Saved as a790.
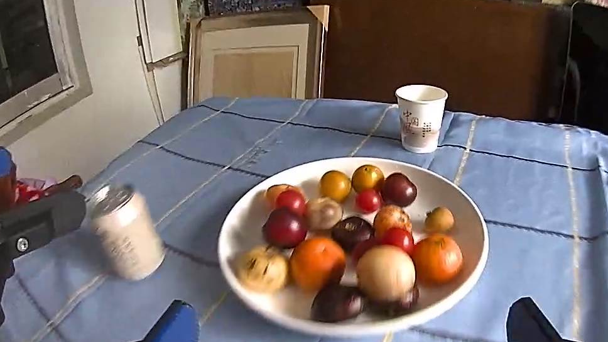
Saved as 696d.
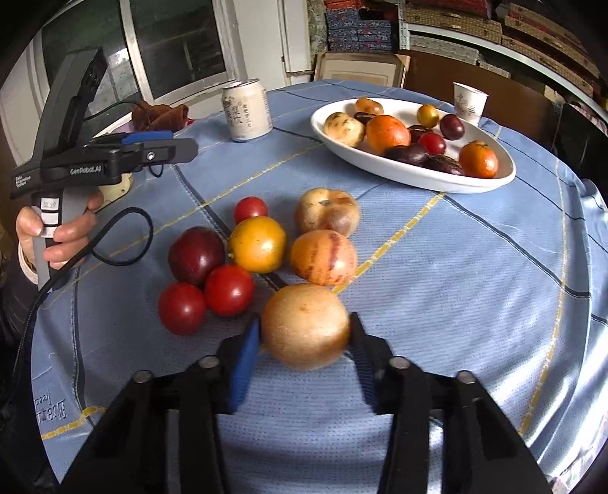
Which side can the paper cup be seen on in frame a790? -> Right
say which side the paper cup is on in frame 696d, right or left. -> Right
